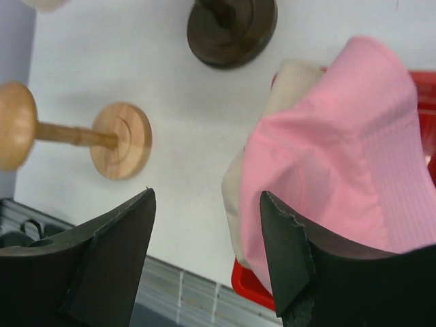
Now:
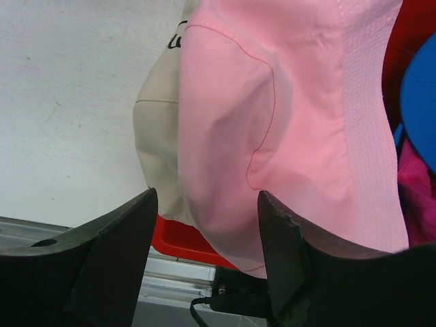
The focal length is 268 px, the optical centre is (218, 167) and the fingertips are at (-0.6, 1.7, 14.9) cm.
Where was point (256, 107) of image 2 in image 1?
[287, 185]
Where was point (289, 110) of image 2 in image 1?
[327, 188]
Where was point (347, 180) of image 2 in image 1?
[387, 246]
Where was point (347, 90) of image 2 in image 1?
[377, 173]
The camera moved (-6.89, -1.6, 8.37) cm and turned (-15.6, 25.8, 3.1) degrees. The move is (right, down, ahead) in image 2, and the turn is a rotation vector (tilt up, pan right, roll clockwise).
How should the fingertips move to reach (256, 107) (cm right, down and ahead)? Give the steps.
Match in image 1: (287, 185)
Lens distortion: small
With the camera's turn undone = (287, 185) rotated by (15.6, -25.8, -3.1) degrees = (162, 110)
Shift in x = 162 - 256 = -94 px
Pixels from centre = 162 - 218 = -56 px
Depth = (focal length * move right - pixels from centre * move ahead) / shift = (268 * (-6.89) - (-56) * 8.37) / (-94) = (-1846.52 - (-468.72)) / (-94) = -1377.8 / (-94) = 14.7 cm
Right of the camera = (x - centre x) * depth / focal length = (256 - 218) * 14.7 / 268 = 2.1 cm
Down from the camera = (y - centre y) * depth / focal length = (107 - 167) * 14.7 / 268 = -3.3 cm
From the fingertips = (right, down, depth) - fingertips = (2.1, -3.3, 14.7) - (-0.6, 1.7, 14.9) = (2.7, -5.0, -0.2) cm
Between the fingers? no
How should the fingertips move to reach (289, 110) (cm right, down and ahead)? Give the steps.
Match in image 1: (327, 188)
Lens distortion: small
With the camera's turn undone = (327, 188) rotated by (15.6, -25.8, -3.1) degrees = (200, 112)
Shift in x = 200 - 289 = -89 px
Pixels from centre = 200 - 218 = -18 px
Depth = (focal length * move right - pixels from centre * move ahead) / shift = (268 * (-6.89) - (-18) * 8.37) / (-89) = (-1846.52 - (-150.66)) / (-89) = -1695.86 / (-89) = 19.1 cm
Right of the camera = (x - centre x) * depth / focal length = (289 - 218) * 19.1 / 268 = 5.1 cm
Down from the camera = (y - centre y) * depth / focal length = (110 - 167) * 19.1 / 268 = -4.1 cm
From the fingertips = (right, down, depth) - fingertips = (5.1, -4.1, 19.1) - (-0.6, 1.7, 14.9) = (5.7, -5.8, 4.2) cm
Between the fingers? no
